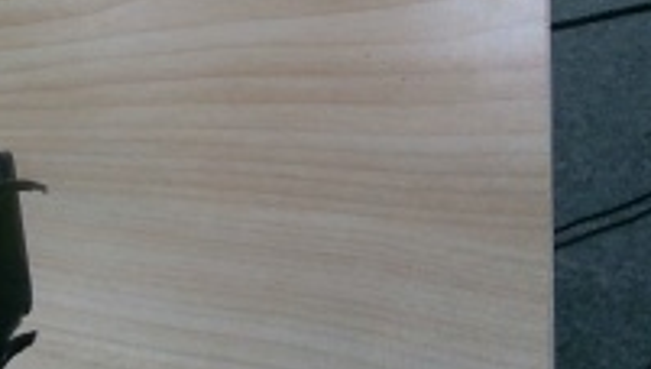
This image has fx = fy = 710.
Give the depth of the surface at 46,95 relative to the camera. about 185 mm
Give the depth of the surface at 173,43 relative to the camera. about 192 mm
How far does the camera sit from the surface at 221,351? about 135 mm
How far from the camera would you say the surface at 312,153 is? about 163 mm
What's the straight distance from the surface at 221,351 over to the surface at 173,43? about 93 mm
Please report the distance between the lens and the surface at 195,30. about 195 mm
